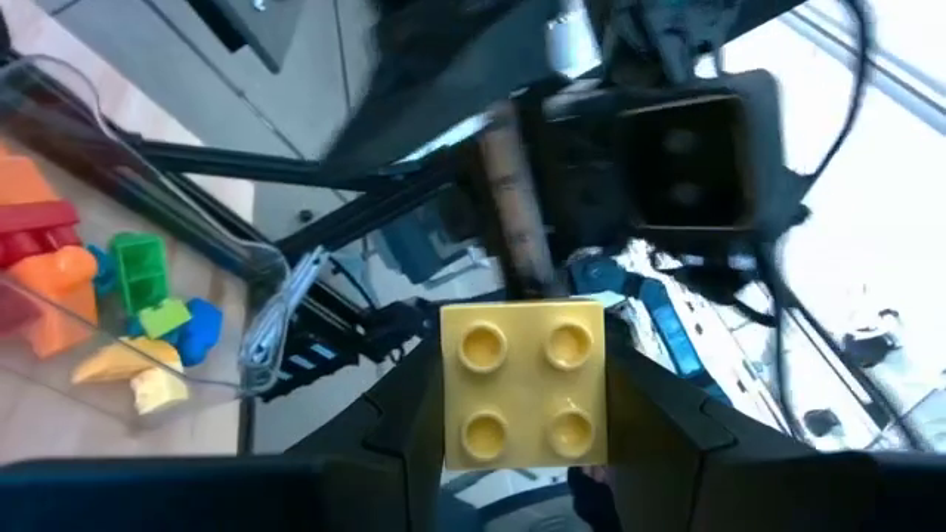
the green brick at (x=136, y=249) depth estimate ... 39.5 centimetres.
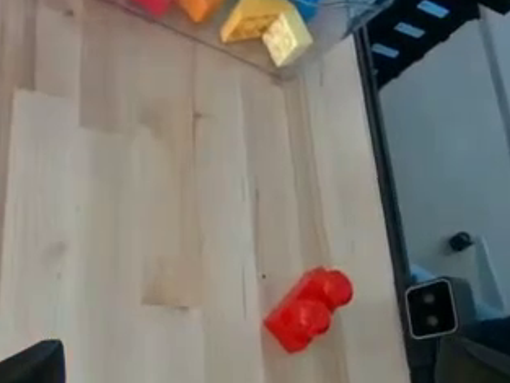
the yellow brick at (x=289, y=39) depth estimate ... 44.3 centimetres.
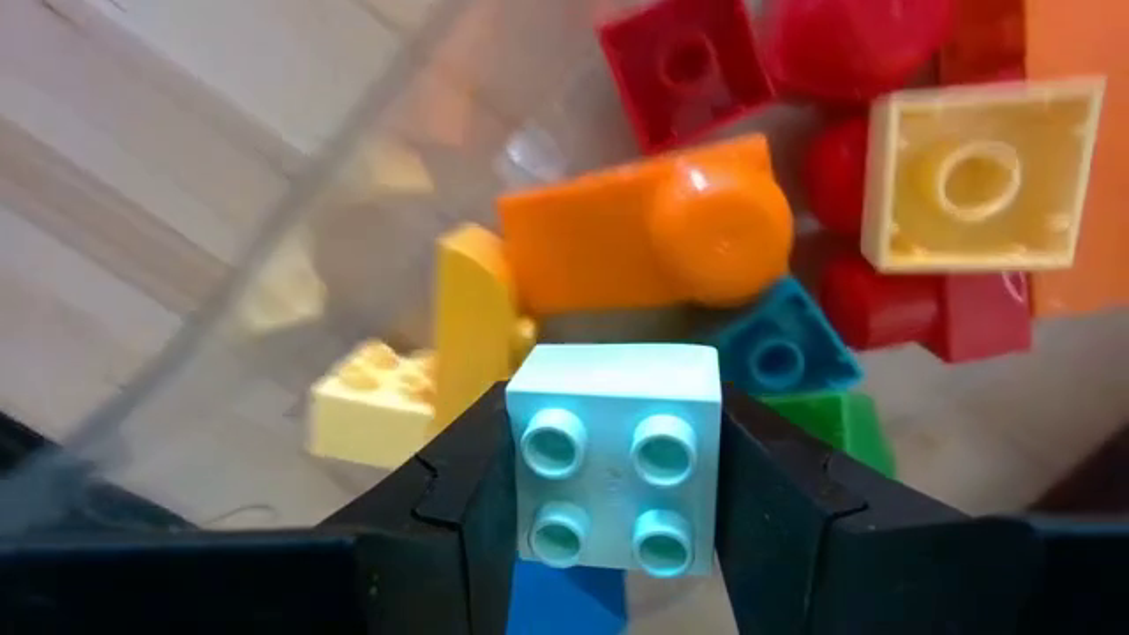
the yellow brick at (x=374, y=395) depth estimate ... 15.2 centimetres.
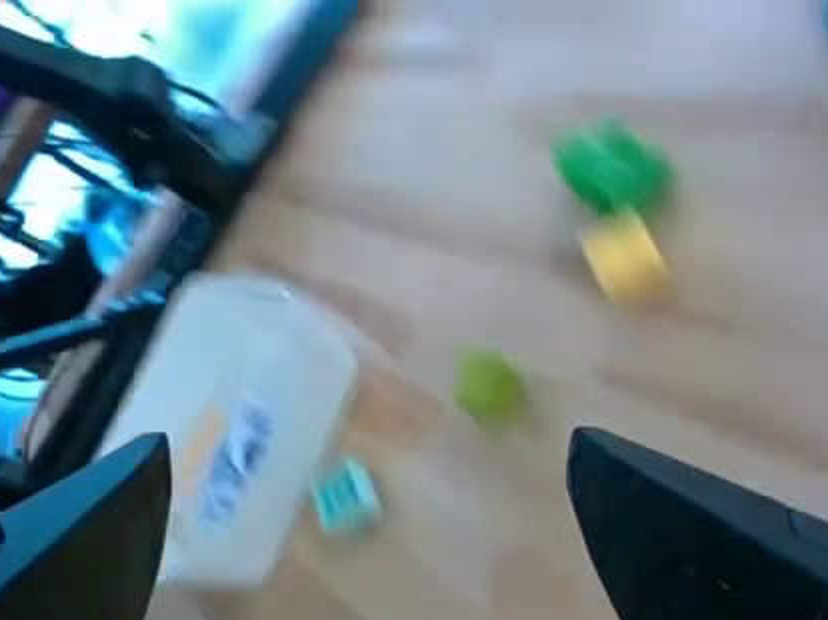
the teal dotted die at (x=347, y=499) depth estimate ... 39.3 centimetres.
